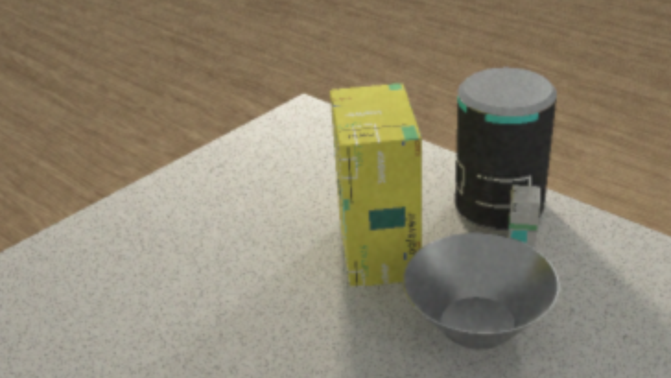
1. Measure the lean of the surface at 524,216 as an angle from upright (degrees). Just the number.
0
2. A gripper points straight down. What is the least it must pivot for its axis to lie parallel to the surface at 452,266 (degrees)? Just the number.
34
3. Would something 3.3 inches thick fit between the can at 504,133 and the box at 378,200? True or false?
false
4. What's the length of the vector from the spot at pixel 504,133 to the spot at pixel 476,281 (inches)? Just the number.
4.3
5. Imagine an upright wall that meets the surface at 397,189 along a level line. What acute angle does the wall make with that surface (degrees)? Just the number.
0
